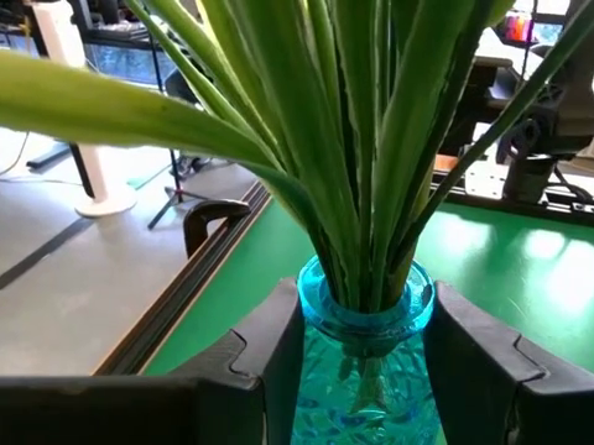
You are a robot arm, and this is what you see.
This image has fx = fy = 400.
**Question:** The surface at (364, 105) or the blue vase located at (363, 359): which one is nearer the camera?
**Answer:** The surface at (364, 105)

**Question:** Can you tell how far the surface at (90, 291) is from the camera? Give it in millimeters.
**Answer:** 1640 mm

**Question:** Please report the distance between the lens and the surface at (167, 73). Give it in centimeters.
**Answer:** 236.4 cm

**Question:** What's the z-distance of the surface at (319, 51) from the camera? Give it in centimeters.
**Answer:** 7.0 cm

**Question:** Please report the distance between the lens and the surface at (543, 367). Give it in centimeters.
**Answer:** 5.8 cm

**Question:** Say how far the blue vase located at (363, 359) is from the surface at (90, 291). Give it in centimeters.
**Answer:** 176.7 cm

